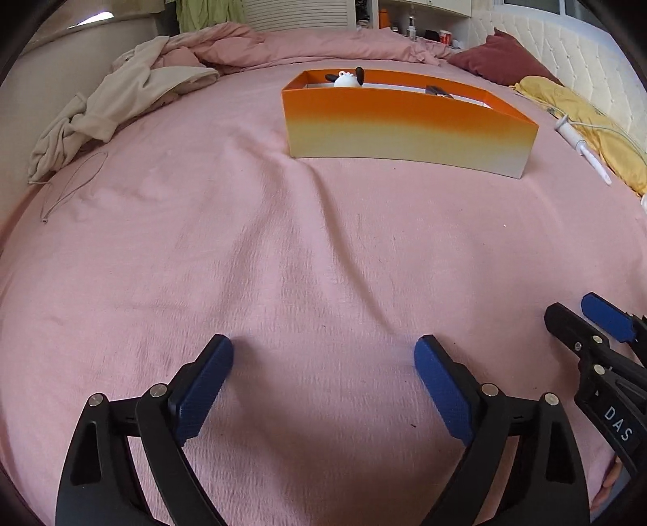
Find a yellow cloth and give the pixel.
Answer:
(587, 118)

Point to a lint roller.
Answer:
(582,146)

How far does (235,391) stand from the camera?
0.093 m

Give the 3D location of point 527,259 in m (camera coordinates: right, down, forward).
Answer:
(0.135, -0.007, 0.122)

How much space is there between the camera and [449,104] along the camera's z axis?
140mm

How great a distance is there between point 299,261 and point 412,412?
0.090 meters

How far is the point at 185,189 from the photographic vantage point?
0.613 ft

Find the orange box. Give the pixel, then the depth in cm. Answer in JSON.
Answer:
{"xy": [409, 121], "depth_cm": 15.9}

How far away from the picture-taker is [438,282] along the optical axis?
11.9cm

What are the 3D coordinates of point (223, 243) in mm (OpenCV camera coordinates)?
(-59, -16, 142)

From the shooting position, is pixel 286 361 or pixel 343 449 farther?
pixel 286 361

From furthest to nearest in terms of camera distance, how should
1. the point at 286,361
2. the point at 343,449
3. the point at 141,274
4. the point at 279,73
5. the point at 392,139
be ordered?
the point at 279,73, the point at 392,139, the point at 141,274, the point at 286,361, the point at 343,449

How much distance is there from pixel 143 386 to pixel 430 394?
0.131 metres

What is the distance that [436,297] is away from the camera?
0.114m

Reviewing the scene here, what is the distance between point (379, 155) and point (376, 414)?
0.185m

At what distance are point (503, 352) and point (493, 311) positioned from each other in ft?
0.075

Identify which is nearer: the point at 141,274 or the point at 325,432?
the point at 325,432

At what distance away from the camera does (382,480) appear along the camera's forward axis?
68mm

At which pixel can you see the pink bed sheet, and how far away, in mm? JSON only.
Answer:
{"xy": [283, 243], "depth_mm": 138}

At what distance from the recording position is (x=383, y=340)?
0.103 meters

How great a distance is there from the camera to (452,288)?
116mm
